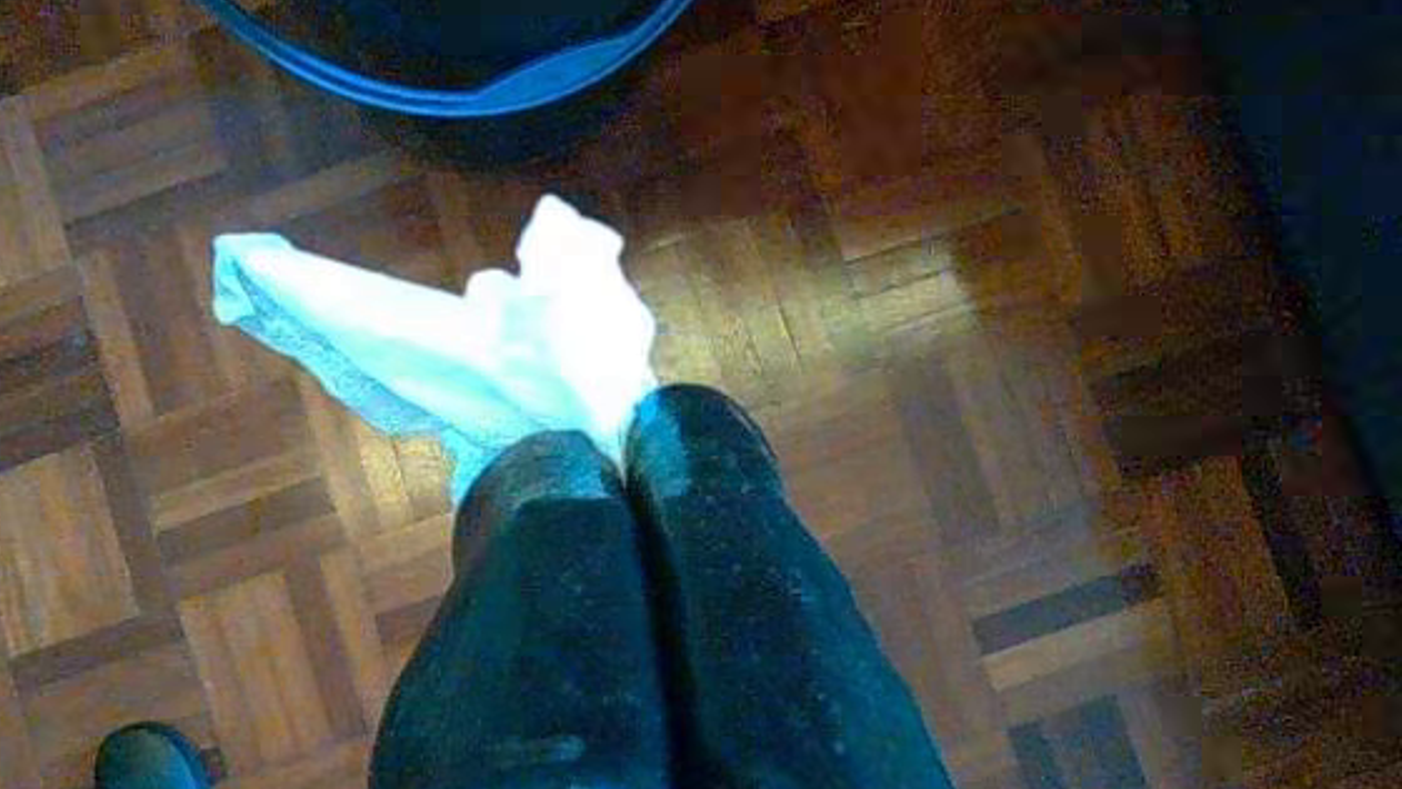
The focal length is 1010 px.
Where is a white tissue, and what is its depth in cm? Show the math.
Pixel: (542, 349)
Opposite edges: (309, 370), (654, 328)
Apparent size = sqrt((654 - 309)**2 + (370 - 328)**2) = 348 px
Actual size ~ 3.6 cm
Distance = focal length * actual size / apparent size = 1010 * 3.6 / 348 = 10.4 cm
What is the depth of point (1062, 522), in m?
0.652
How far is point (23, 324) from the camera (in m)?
0.677
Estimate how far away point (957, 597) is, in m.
0.656
